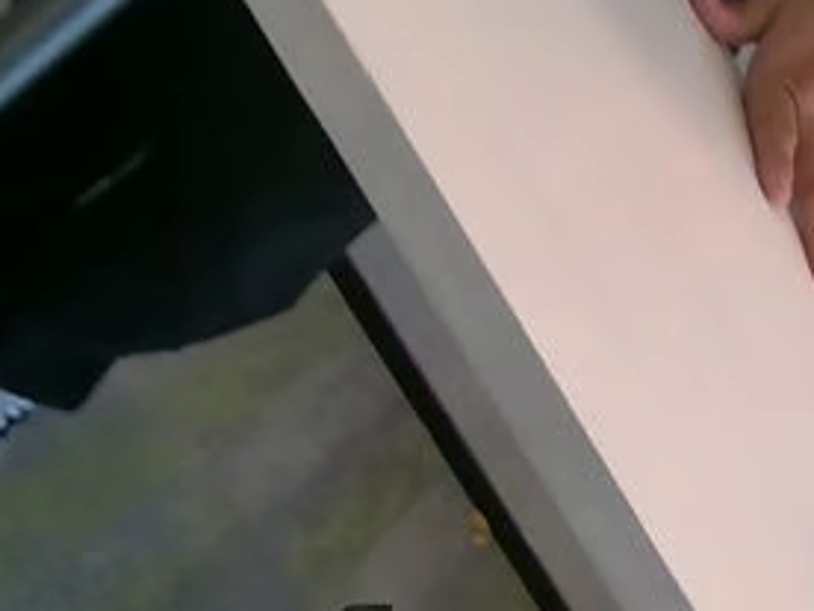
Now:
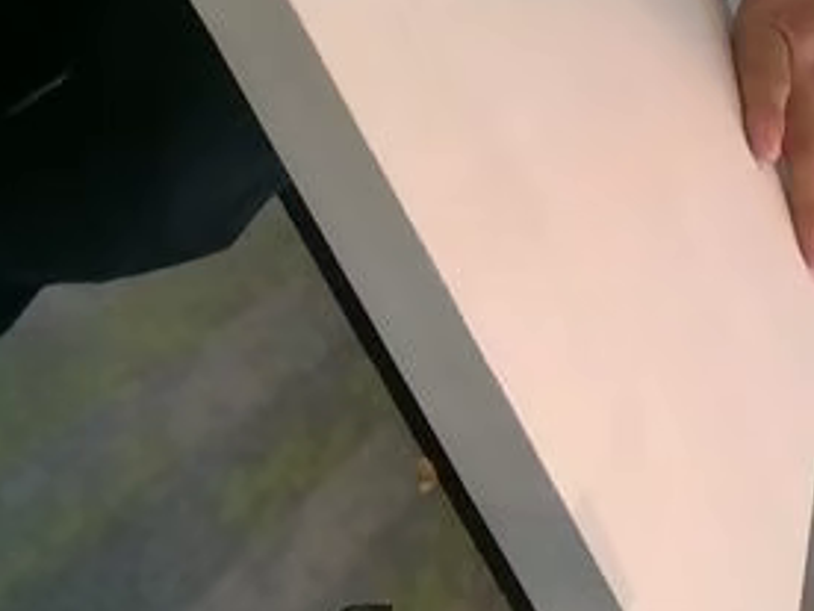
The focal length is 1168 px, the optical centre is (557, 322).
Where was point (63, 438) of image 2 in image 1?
[135, 505]
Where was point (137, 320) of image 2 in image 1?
[198, 391]
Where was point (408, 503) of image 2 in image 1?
[462, 556]
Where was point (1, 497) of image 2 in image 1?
[81, 563]
